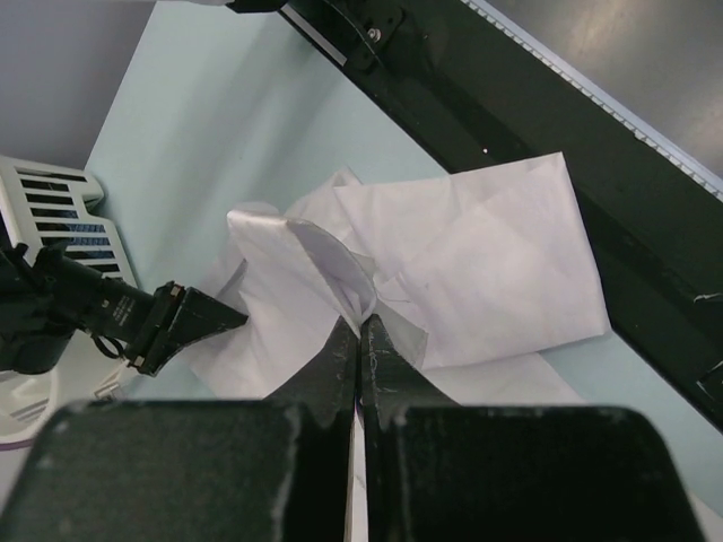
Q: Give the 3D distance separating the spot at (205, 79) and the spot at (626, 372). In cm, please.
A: 59.2 centimetres
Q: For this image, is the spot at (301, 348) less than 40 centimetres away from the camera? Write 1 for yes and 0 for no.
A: 0
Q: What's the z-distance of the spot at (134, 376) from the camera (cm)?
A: 70.1 centimetres
